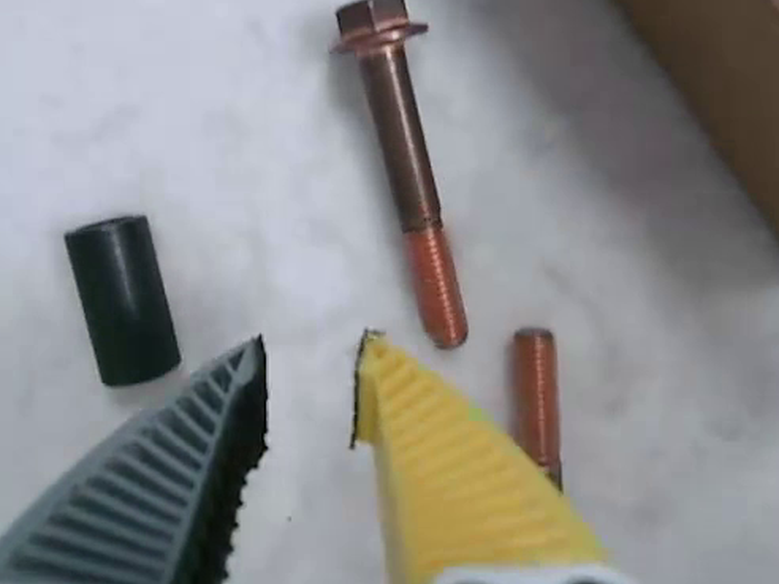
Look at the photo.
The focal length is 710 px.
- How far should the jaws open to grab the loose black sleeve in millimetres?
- 18 millimetres
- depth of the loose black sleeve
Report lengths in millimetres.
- 153 millimetres
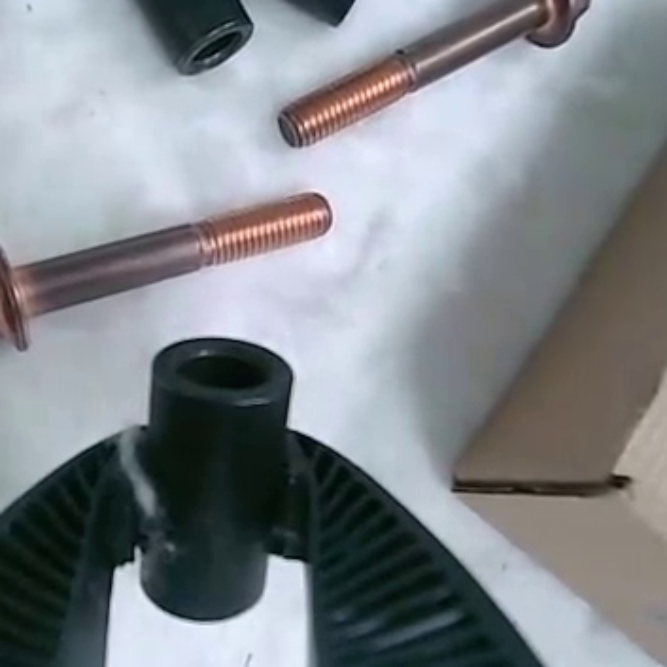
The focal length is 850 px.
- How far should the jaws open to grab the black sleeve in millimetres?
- 23 millimetres
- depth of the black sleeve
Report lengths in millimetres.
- 109 millimetres
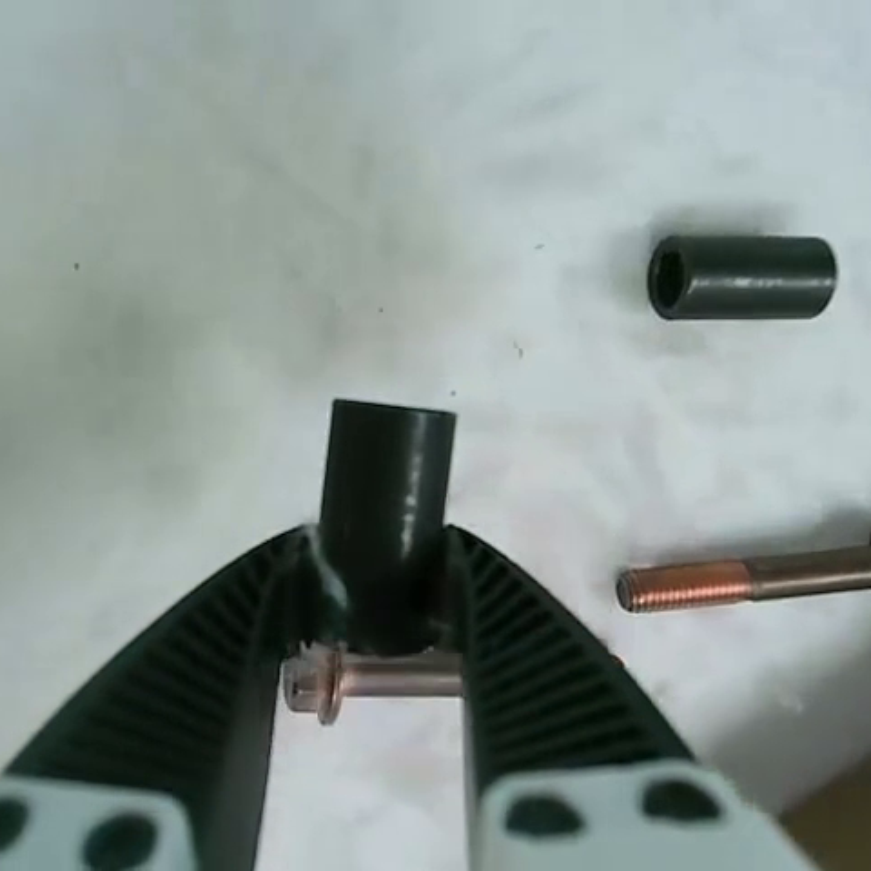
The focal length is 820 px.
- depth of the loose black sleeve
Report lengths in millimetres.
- 165 millimetres
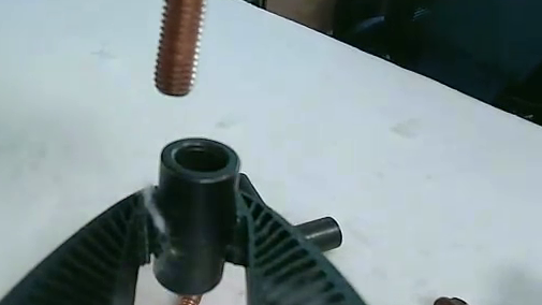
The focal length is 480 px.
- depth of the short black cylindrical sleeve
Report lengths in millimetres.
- 112 millimetres
